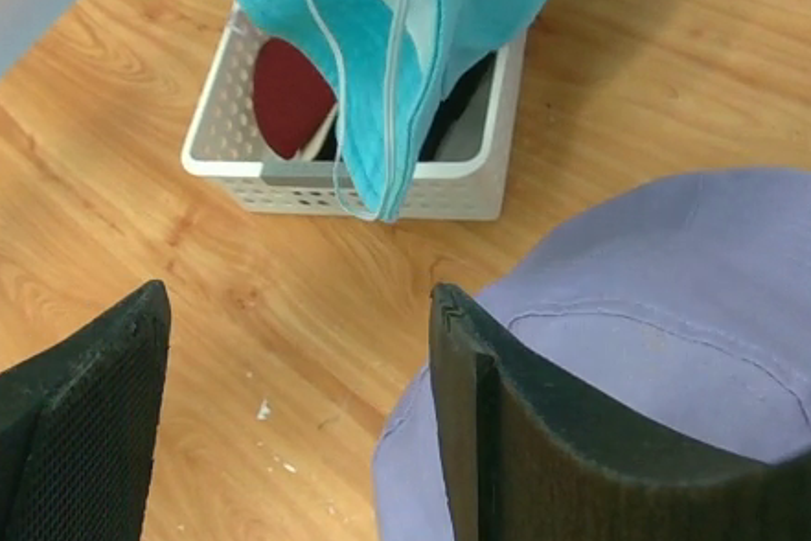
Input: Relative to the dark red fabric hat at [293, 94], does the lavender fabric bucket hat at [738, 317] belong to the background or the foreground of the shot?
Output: The foreground.
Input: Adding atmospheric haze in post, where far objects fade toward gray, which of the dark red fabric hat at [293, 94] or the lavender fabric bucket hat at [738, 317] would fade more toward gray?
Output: The dark red fabric hat.
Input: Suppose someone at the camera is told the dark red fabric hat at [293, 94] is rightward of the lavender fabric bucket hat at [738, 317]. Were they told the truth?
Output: No.
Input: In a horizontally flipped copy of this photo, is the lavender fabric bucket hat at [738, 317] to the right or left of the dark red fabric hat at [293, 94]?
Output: Left.
